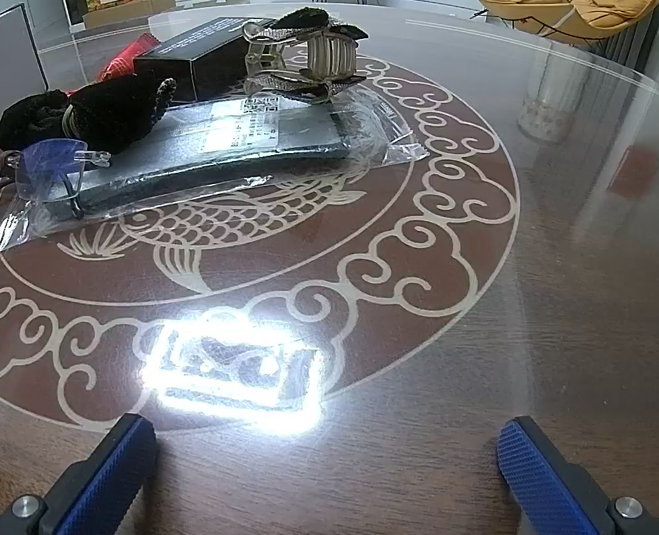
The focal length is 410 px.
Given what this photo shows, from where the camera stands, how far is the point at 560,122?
25.0 centimetres

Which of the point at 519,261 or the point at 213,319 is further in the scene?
the point at 519,261

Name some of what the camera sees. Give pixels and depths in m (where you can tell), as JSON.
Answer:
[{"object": "clear plastic bag", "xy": [212, 146]}, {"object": "round wooden table", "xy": [614, 311], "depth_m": 0.142}, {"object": "black box", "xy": [212, 53], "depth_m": 0.233}]

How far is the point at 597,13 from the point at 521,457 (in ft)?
7.199

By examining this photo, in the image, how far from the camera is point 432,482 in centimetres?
10.3

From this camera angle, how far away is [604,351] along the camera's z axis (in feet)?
0.427

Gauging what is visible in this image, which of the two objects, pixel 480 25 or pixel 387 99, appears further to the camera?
pixel 480 25

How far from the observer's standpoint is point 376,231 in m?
0.168

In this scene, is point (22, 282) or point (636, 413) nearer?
point (636, 413)

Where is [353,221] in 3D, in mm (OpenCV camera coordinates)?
(10, -20, 172)

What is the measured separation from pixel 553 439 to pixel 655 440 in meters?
0.050

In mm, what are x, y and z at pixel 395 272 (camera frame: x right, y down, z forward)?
(25, 2, 153)

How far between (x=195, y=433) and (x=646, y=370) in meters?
0.170

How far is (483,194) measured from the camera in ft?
0.613

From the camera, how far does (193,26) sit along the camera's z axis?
39.6cm

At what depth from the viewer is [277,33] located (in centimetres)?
17.3

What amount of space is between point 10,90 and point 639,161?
521 mm

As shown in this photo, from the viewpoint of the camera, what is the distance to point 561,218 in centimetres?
17.8
